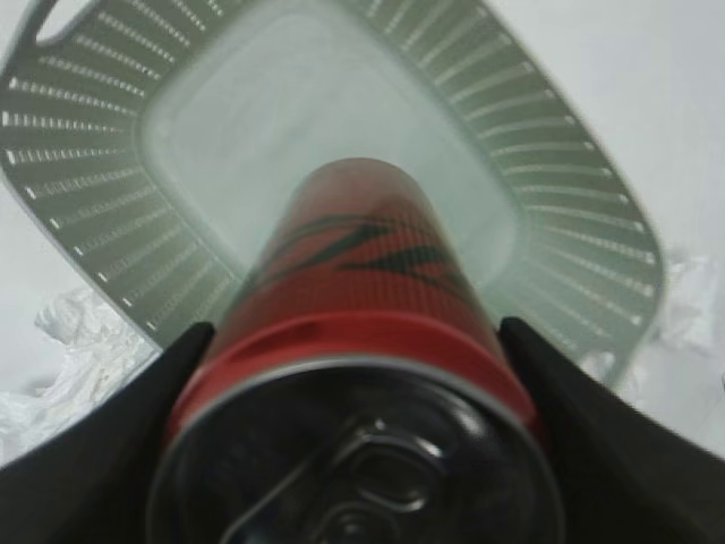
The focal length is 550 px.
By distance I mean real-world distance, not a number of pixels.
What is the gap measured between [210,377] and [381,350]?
0.026 meters

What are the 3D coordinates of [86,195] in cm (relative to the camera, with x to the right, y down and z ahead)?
(-11.0, -2.2, 22.1)

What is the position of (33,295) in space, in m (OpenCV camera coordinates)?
(-0.160, 0.021, 0.271)

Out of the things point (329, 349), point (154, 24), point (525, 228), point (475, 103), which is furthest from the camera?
point (525, 228)

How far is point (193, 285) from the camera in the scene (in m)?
0.252

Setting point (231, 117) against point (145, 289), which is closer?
point (145, 289)

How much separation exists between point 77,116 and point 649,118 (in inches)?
10.07

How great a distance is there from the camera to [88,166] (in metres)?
0.226

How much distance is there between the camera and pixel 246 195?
267 mm

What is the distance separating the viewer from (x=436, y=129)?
26.2 cm

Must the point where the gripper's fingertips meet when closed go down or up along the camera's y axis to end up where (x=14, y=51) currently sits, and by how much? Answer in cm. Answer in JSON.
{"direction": "up", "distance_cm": 8.7}

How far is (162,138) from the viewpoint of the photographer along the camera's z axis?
25.8 centimetres

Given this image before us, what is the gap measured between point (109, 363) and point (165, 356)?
20.6 cm

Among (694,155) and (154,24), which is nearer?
(154,24)

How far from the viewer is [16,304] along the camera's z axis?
0.271 meters

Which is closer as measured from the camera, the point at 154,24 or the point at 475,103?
the point at 154,24

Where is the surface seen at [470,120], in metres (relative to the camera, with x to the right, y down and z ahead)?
(0.047, -0.059, 0.249)

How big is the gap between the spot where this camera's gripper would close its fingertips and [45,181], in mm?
150

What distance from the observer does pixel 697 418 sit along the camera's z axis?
298mm

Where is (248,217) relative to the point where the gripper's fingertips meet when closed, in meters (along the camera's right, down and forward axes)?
(-0.055, -0.042, 0.148)

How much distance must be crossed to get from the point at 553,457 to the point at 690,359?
25.0cm

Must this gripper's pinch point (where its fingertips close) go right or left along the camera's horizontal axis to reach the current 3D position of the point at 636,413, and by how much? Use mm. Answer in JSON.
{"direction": "right", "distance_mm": 41}

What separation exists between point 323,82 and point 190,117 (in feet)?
0.207

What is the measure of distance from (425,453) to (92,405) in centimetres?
25.8

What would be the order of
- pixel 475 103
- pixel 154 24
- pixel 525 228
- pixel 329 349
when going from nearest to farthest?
pixel 329 349 → pixel 154 24 → pixel 475 103 → pixel 525 228

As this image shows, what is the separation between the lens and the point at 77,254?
20.2 cm

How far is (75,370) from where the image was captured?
28.1 centimetres
